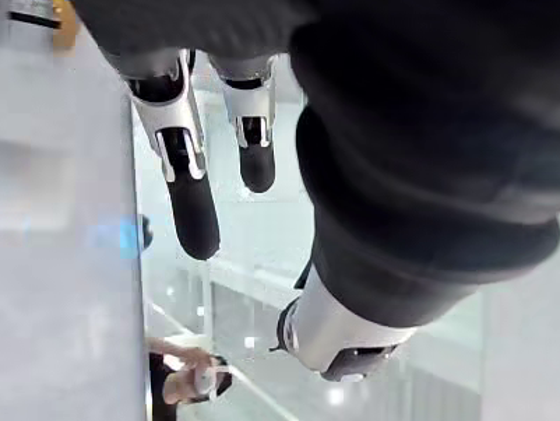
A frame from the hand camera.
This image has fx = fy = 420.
### What's the z-distance of pixel x=408, y=311 from the camera? (Unit: inches) Reply in plain English.
Pixel x=408, y=311 has a depth from the camera of 3.9 in.

### What's the camera depth reading for pixel x=423, y=231? (Unit: inches) Reply in plain English.
Pixel x=423, y=231 sits 2.8 in from the camera.

### depth from camera for pixel x=273, y=2
(Unit: inches) Reply in plain English.
In this image, the depth of pixel x=273, y=2 is roughly 2.8 in.

### Distance of pixel x=414, y=56 from the lens? (Unit: inches) Reply in plain English.
Pixel x=414, y=56 sits 2.2 in from the camera.

### What distance separates pixel x=379, y=304 from the camera? (Unit: inches) Reply in plain English.
Pixel x=379, y=304 has a depth from the camera of 4.0 in.

### how far away is pixel x=273, y=2 from pixel x=423, y=231
(Unit: inches) Reply in plain English.
Pixel x=423, y=231 and pixel x=273, y=2 are 1.8 in apart.

### what's the real distance pixel x=414, y=56 to pixel x=379, y=304
(Unit: inches) Reply in plain English.
A string stretched from pixel x=414, y=56 to pixel x=379, y=304 would measure 2.4 in.

### Pixel x=250, y=185 vs pixel x=446, y=269: how much deeper into the scene is the first? (Unit: inches) Reply in plain English.
The depth of pixel x=250, y=185 exceeds that of pixel x=446, y=269 by 3.5 in.

